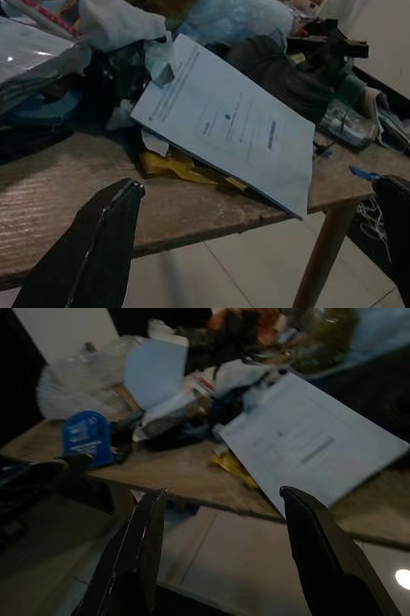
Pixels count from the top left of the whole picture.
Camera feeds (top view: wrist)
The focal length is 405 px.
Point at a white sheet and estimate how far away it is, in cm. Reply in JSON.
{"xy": [227, 120], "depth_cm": 33.4}
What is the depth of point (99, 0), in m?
0.289
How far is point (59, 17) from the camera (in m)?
0.287
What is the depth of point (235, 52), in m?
0.405
